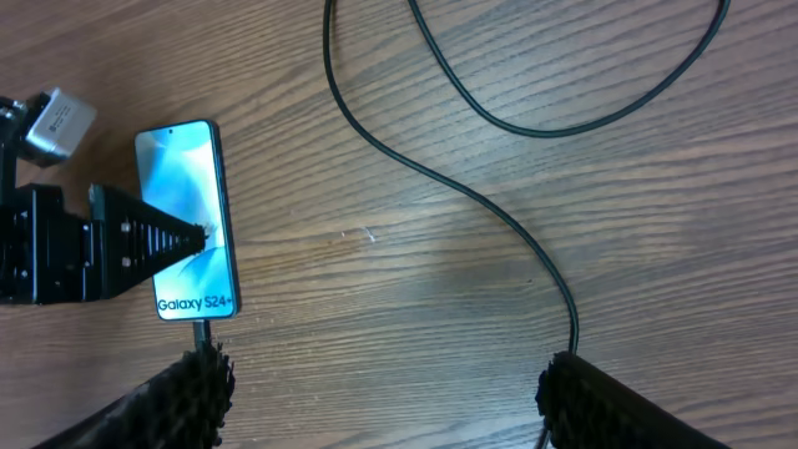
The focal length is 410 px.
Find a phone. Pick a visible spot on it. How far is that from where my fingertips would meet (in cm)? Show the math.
Where the fingertips would meet: at (394, 371), depth ≈ 9.5 cm
Phone: at (178, 149), depth ≈ 32.0 cm
Forward = object depth − fingertip depth = 32.0 − 9.5 = 22.5 cm
Right of the fingertips ≈ -17.2 cm
Down from the fingertips ≈ -9.3 cm
Distance = √(forward² + right² + down²) = √(22.5² + (-17.2)² + (-9.3)²) = 29.8 cm
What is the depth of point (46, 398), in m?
0.374
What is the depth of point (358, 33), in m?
0.293
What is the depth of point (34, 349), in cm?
37.4
